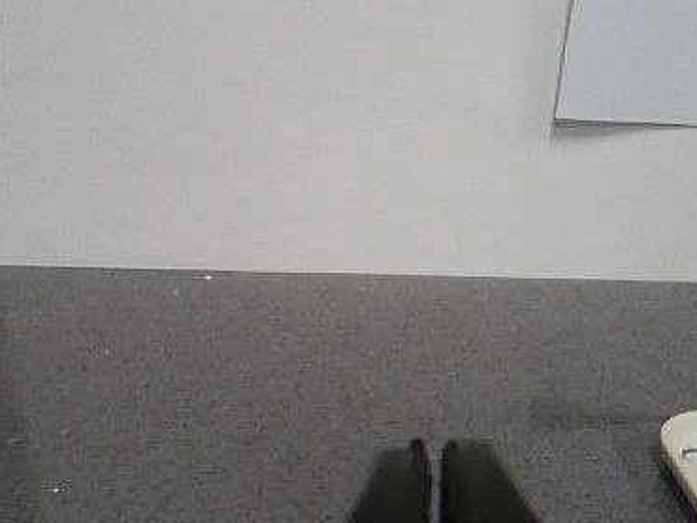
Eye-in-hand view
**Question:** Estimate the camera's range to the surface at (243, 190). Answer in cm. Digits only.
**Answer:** 66.0

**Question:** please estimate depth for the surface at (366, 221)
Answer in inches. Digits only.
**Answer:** 26.3

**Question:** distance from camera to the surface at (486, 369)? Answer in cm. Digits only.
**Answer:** 50.9

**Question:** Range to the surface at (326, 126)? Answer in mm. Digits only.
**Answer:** 646

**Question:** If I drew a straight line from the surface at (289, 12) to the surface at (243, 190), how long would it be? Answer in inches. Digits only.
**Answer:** 5.0

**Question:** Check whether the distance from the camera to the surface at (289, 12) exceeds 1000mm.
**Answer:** Nope

